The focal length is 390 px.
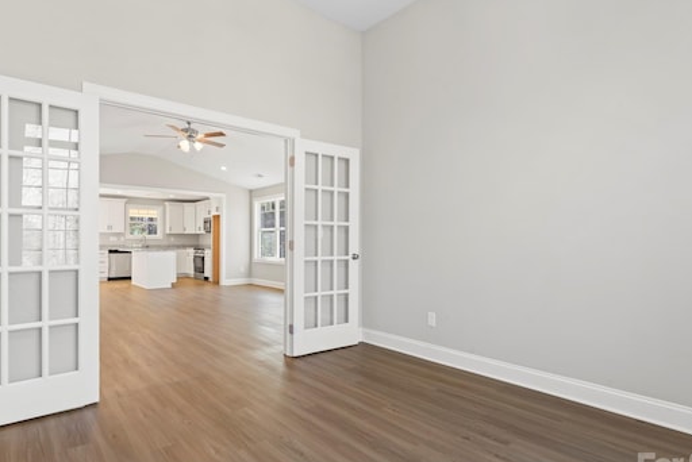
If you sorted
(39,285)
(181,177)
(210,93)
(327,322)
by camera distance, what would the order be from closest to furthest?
1. (39,285)
2. (210,93)
3. (327,322)
4. (181,177)

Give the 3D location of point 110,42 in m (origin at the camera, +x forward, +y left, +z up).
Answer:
(2.61, 1.57, 1.25)

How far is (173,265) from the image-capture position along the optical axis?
9.25 metres

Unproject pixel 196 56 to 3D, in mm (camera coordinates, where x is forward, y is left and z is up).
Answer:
(3016, 1151, 1343)

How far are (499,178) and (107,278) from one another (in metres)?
11.2

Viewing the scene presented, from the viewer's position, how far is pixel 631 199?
2.39m

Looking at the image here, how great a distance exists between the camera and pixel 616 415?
2356 mm

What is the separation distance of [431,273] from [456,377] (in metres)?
0.91

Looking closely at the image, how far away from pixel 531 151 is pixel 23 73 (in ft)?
10.9

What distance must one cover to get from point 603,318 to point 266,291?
22.9 feet

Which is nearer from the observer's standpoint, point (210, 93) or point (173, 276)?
point (210, 93)

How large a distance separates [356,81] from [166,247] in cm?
976

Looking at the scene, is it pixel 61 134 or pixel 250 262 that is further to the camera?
pixel 250 262

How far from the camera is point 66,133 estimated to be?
7.94ft

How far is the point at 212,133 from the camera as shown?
6368 millimetres

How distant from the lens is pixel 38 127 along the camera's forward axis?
232cm

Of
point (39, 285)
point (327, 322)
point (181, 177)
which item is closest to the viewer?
point (39, 285)

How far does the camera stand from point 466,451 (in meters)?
1.93

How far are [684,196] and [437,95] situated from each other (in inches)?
77.9

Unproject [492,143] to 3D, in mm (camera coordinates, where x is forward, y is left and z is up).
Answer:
(3073, -1158, 682)

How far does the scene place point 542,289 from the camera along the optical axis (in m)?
2.77

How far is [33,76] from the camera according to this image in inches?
91.7

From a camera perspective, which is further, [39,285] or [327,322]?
[327,322]
